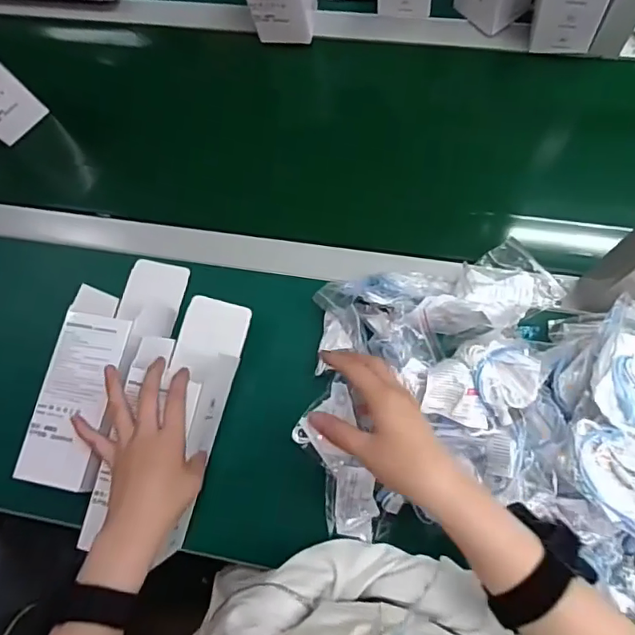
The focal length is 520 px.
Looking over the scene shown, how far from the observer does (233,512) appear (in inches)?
22.21

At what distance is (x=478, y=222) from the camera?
0.815 metres

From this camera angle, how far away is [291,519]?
573 millimetres

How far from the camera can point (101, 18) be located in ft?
2.427

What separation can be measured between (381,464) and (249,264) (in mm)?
751

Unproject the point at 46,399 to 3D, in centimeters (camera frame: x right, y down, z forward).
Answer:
(-26.3, 7.7, 52.4)

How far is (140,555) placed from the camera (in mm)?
430

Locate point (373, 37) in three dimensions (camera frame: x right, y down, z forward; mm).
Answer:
(81, -401, 700)

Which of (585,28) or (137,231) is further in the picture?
(137,231)

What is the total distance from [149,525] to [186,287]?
0.871 feet

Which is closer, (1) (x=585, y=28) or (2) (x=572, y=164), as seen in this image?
(1) (x=585, y=28)

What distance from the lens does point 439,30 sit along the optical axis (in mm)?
674

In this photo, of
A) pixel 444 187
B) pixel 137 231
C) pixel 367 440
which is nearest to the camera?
pixel 367 440

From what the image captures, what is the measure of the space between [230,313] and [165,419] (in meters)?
0.140

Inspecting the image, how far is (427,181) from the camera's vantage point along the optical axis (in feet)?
2.683

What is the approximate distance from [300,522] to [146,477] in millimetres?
194

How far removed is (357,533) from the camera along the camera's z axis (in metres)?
0.523

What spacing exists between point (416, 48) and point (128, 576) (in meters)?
0.721

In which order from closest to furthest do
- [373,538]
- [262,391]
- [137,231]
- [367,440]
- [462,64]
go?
[367,440], [373,538], [262,391], [462,64], [137,231]

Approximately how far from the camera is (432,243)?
33.36 inches

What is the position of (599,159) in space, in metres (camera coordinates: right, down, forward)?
(0.405, -0.228, 0.709)

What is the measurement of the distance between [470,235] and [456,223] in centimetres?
3.1

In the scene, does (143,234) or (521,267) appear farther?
(143,234)
